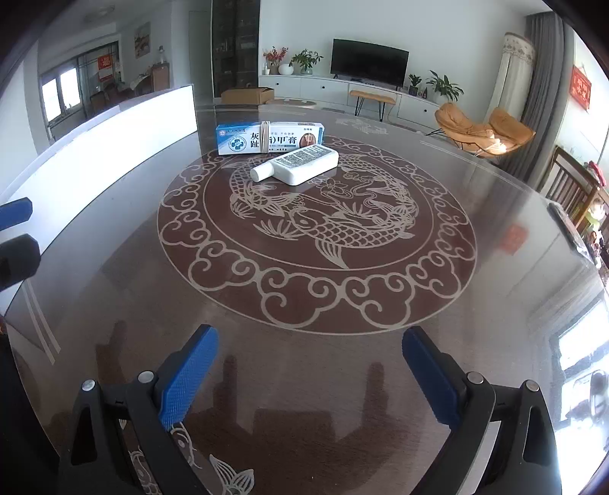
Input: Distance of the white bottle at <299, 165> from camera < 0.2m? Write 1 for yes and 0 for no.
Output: 0
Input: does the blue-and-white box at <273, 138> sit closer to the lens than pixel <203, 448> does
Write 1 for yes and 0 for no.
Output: 0
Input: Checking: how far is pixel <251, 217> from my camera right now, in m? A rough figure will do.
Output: 0.20m
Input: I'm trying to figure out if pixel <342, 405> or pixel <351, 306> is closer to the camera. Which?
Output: pixel <342, 405>
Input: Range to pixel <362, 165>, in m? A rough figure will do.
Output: 0.29m
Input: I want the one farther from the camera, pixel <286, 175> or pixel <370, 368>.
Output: pixel <286, 175>
